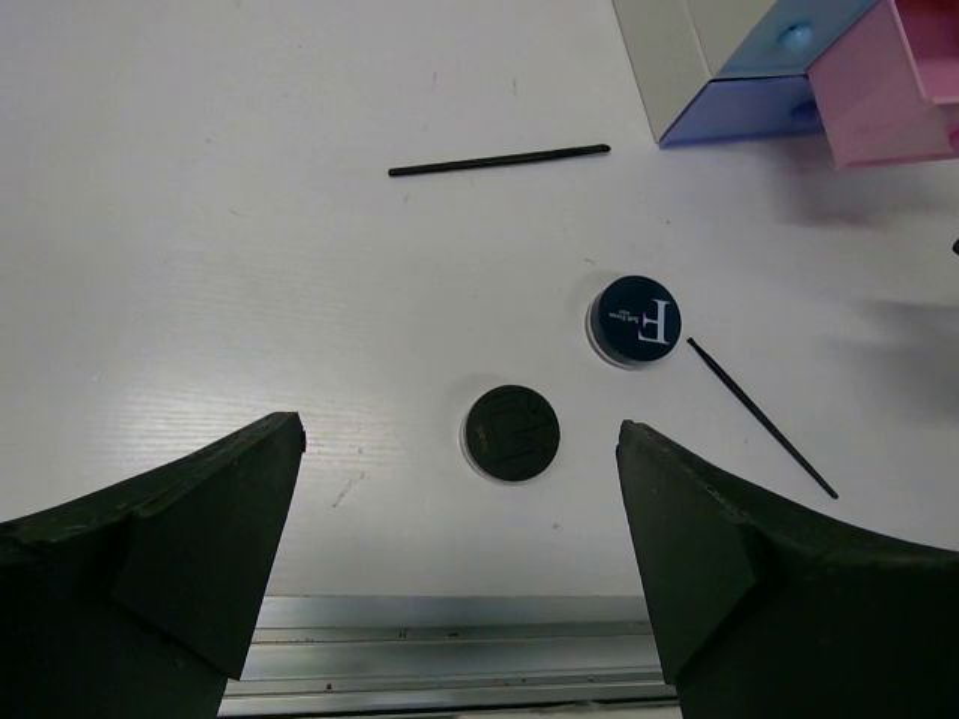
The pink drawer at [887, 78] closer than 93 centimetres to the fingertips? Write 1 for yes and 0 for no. 1
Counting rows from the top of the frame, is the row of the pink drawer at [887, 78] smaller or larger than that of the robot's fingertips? smaller
